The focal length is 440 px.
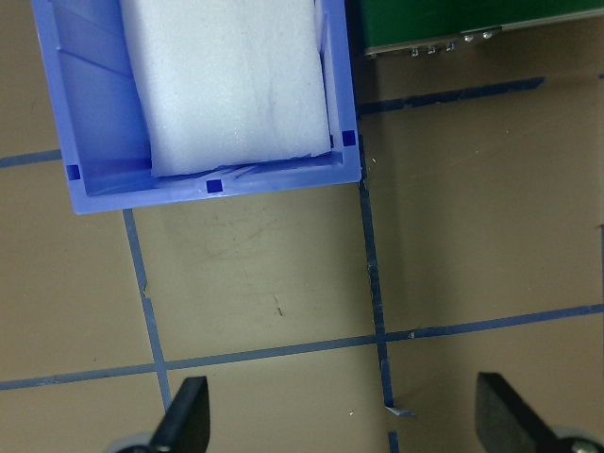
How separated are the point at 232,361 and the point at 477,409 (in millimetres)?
366

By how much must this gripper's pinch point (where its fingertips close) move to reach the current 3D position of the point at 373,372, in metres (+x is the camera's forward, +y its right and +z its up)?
(0.313, 0.061, -0.100)

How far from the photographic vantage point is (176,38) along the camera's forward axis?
0.383 m

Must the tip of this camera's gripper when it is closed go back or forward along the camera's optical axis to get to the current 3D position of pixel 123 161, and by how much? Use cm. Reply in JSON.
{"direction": "forward", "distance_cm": 20.1}

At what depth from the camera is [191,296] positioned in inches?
18.07

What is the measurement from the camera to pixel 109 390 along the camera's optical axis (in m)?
0.479

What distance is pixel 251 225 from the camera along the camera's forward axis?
445mm

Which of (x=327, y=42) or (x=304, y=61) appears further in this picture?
(x=304, y=61)

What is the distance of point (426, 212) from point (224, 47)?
0.813 feet

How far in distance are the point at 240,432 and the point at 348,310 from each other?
0.614ft

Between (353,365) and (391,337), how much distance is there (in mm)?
51

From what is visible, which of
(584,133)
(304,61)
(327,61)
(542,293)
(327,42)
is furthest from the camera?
(542,293)

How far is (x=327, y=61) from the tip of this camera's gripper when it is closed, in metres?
0.263

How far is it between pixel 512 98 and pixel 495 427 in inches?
14.69

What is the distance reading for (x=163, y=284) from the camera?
45.7cm

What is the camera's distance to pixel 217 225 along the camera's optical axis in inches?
17.51

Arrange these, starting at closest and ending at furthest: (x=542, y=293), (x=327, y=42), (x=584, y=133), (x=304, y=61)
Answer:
(x=327, y=42) → (x=304, y=61) → (x=584, y=133) → (x=542, y=293)

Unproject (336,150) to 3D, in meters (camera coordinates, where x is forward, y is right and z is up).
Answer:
(0.343, 0.024, 0.059)

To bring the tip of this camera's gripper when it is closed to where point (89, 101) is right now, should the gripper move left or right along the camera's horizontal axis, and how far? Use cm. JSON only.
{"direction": "left", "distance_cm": 17.1}

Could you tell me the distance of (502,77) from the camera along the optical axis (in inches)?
16.43

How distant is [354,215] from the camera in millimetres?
442

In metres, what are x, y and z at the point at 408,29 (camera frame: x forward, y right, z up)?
(0.343, 0.080, 0.154)

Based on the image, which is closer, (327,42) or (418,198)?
(327,42)

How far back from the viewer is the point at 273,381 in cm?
47.6

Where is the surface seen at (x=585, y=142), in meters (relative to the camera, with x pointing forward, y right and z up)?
(0.429, 0.275, 0.082)

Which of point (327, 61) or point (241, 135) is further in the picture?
point (241, 135)

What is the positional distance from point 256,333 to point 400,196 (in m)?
0.209
